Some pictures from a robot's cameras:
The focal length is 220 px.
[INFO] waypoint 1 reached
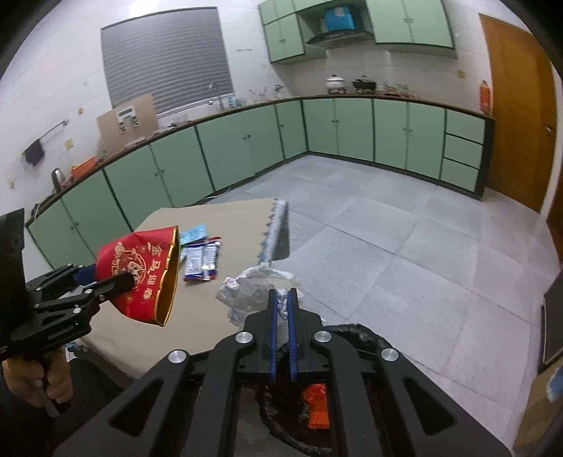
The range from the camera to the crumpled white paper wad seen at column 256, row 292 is fourteen centimetres.
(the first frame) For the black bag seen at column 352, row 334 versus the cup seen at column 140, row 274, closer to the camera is the cup.
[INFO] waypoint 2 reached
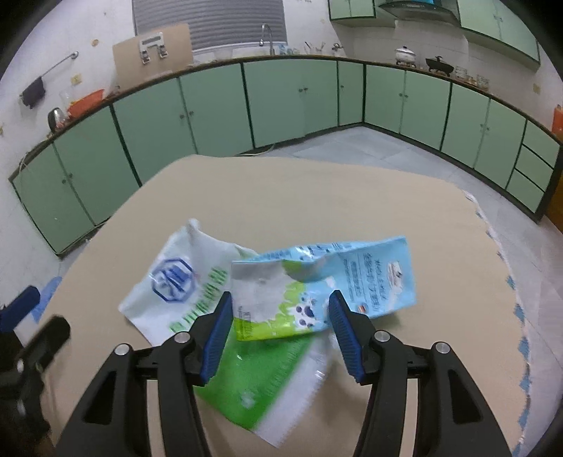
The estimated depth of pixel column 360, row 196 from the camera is twenty-five centimetres.
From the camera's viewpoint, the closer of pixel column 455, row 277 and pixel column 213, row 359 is pixel column 213, row 359.
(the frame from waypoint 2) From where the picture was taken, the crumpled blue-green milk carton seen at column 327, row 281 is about thirteen centimetres away.
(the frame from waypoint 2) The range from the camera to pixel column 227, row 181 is thirty centimetres.
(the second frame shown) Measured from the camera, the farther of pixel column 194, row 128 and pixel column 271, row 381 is pixel column 194, row 128.
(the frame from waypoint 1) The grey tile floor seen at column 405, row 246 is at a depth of one hundred twelve centimetres.
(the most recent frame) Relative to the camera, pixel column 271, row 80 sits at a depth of one hundred twenty-five centimetres.
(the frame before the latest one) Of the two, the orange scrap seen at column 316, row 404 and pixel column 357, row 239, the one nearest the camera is the orange scrap seen at column 316, row 404.
